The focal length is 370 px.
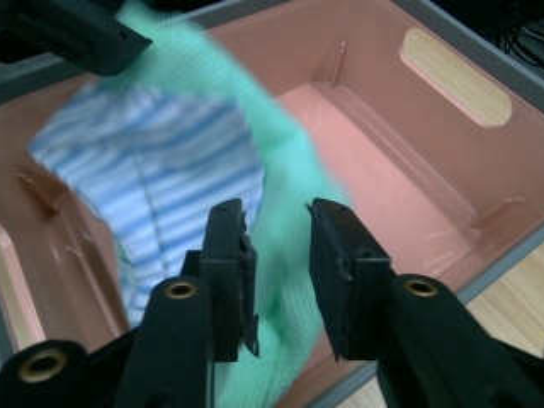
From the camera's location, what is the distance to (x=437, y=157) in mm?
261

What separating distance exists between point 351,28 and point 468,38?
8.1 centimetres

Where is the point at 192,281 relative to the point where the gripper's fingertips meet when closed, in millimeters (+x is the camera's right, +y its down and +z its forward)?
(-16, 6, -43)

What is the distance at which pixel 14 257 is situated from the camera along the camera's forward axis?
0.547 ft

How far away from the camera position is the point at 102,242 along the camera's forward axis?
220 millimetres

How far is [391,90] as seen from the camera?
269 millimetres

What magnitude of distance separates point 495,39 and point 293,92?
1543 millimetres

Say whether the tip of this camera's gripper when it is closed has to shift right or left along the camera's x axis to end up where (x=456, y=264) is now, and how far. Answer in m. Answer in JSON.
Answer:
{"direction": "right", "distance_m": 0.111}

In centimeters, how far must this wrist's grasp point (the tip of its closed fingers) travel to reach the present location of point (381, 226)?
14.8

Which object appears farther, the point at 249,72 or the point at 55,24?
the point at 249,72

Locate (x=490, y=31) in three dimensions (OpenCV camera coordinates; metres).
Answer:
(0.801, -0.635, 1.413)

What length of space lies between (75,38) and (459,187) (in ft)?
0.785

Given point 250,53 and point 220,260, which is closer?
point 220,260

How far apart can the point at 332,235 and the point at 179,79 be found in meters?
0.088

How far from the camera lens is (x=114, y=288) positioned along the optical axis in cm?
20.7

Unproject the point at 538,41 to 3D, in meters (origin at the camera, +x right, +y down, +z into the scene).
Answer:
(1.027, -0.629, 1.503)

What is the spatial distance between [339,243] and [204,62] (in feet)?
0.282

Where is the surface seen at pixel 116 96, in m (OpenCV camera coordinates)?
(-0.062, -0.043, 0.142)

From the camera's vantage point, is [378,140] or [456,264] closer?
[456,264]

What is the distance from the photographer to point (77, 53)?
4.74 inches

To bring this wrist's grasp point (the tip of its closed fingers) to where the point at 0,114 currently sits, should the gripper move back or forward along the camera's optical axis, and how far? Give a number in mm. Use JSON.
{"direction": "forward", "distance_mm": 57}

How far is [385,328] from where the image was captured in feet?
0.234

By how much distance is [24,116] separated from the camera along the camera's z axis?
17.8 cm

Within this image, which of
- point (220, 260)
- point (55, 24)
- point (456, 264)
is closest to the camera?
point (220, 260)

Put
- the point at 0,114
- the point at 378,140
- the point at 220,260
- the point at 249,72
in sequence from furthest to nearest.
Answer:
the point at 378,140 > the point at 249,72 > the point at 0,114 > the point at 220,260

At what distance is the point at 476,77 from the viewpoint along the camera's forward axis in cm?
22.0

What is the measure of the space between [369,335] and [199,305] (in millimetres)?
35
